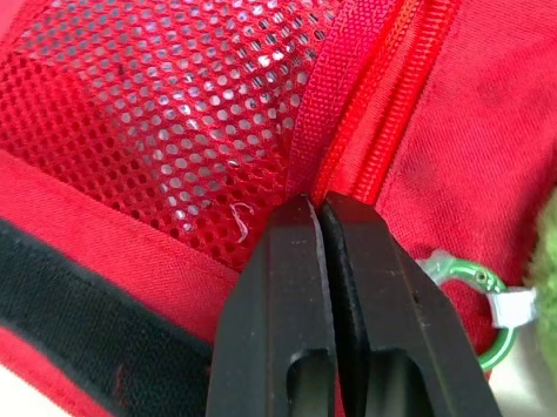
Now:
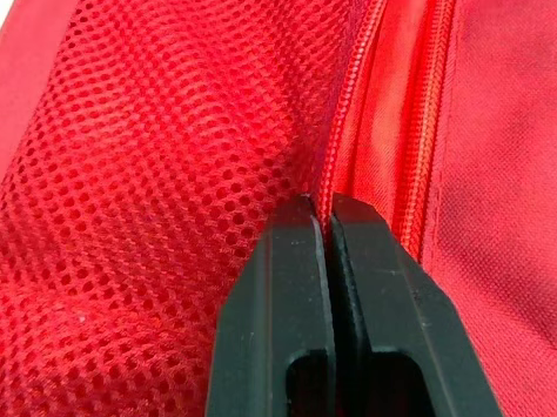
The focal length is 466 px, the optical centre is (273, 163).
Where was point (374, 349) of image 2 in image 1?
on the gripper
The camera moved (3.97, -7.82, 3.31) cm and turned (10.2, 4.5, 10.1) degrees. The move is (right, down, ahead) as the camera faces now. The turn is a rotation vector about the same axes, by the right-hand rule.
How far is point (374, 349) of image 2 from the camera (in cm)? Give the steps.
Match in image 1: it moves with the camera, so can't triangulate
Estimated depth ≈ 5.7 cm
